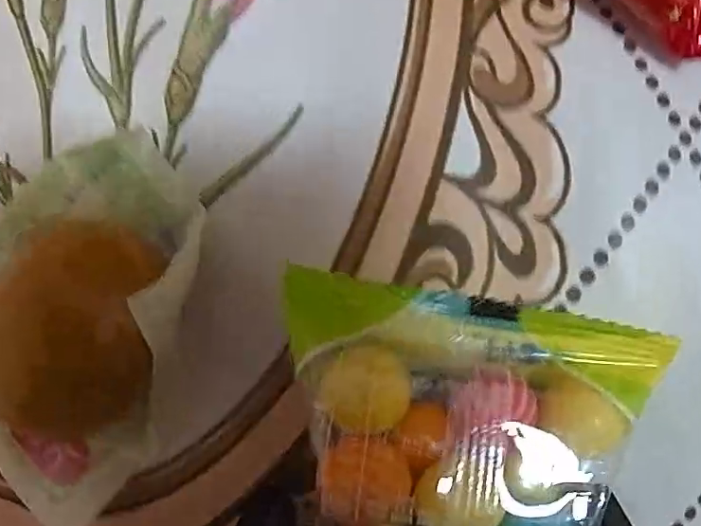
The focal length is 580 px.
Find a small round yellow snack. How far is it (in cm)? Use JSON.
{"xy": [365, 388], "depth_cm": 8.3}
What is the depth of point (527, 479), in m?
0.083
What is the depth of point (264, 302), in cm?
9.9
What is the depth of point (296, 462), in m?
0.103
